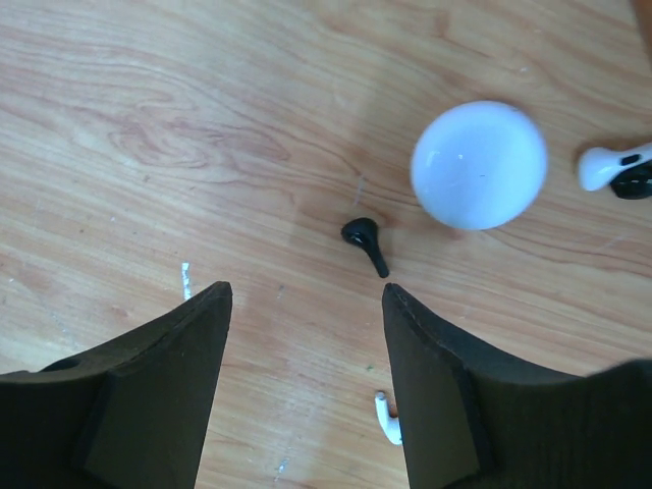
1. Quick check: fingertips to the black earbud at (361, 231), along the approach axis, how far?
35 millimeters
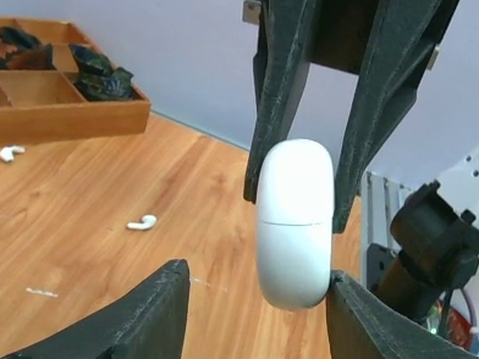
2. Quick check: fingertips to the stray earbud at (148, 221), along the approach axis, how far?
242 millimeters
